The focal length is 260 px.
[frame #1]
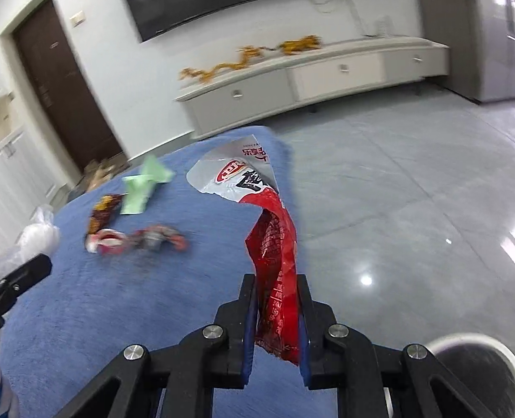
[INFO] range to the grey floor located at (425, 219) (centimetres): 74
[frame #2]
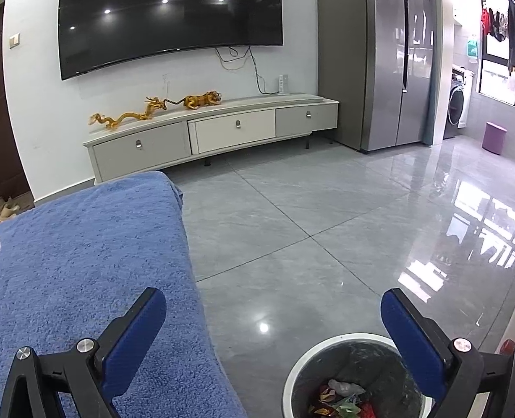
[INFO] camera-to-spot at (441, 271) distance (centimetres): 82
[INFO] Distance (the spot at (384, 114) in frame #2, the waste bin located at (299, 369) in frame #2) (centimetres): 193
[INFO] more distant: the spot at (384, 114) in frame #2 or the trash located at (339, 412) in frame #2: spot at (384, 114) in frame #2
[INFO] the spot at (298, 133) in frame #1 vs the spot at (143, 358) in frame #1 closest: spot at (143, 358) in frame #1
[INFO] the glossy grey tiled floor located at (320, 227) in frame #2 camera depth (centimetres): 111
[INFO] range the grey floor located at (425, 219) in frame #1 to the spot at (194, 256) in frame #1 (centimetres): 79
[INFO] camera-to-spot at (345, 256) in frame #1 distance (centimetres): 75
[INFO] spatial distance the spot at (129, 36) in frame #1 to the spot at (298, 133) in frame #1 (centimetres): 127
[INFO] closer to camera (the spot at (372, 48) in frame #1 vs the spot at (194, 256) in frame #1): spot at (194, 256) in frame #1
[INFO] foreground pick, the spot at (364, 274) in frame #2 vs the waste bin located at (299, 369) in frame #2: waste bin located at (299, 369) in frame #2
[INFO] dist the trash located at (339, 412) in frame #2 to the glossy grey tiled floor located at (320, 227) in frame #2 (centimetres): 81
